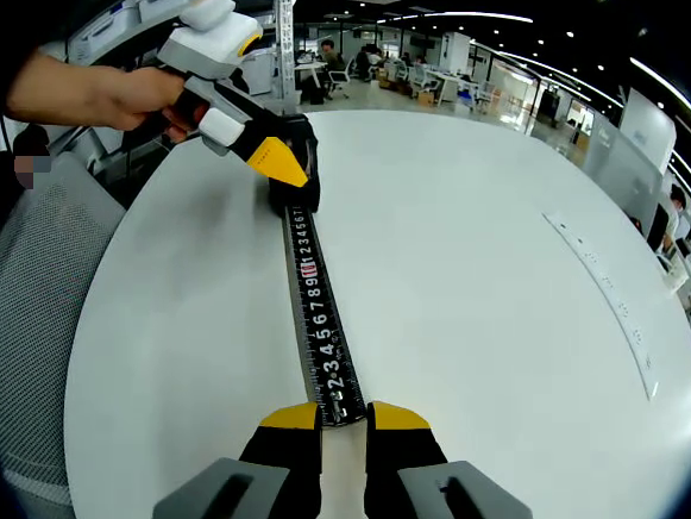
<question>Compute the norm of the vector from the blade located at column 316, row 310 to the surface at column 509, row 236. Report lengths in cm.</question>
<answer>Approximately 21.8 centimetres.</answer>
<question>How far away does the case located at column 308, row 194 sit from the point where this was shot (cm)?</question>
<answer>22.0 centimetres or so.</answer>
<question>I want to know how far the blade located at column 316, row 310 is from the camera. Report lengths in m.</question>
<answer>0.148 metres or so.</answer>
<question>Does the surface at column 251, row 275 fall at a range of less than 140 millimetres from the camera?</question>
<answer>no</answer>
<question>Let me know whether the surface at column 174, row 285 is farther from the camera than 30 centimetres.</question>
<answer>no</answer>
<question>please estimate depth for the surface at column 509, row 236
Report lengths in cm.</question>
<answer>22.9 centimetres.</answer>
